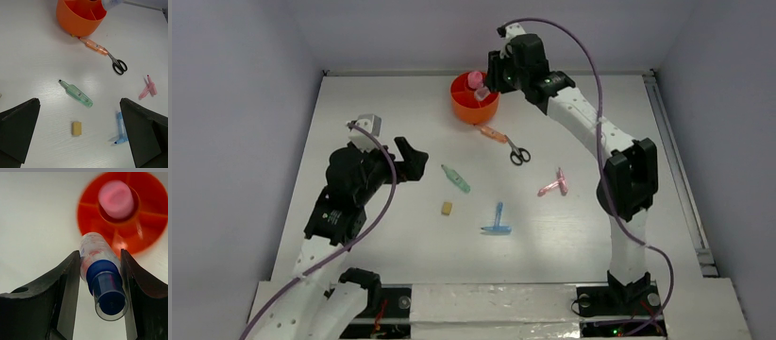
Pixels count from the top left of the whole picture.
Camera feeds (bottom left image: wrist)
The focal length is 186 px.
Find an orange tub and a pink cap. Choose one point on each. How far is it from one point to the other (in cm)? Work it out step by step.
Orange tub: at (155, 194), depth ≈ 29.8 cm
Pink cap: at (116, 199), depth ≈ 22.3 cm
Offset across the image ≈ 6.9 cm
Depth offset = 29.8 − 22.3 = 7.5 cm
Distance = √(offset across the image² + depth offset²) = √(6.9² + 7.5²) = 10.2 cm
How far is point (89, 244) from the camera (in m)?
0.155
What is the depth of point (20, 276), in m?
0.394
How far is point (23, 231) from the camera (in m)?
0.416
